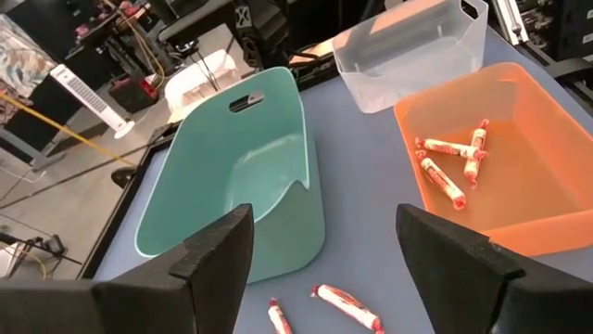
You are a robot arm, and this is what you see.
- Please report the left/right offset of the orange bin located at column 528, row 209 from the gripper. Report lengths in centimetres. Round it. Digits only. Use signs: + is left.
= -20
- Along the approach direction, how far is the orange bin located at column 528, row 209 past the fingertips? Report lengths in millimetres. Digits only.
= 144
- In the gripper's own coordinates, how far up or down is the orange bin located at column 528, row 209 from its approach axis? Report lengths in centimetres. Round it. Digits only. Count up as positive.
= -7
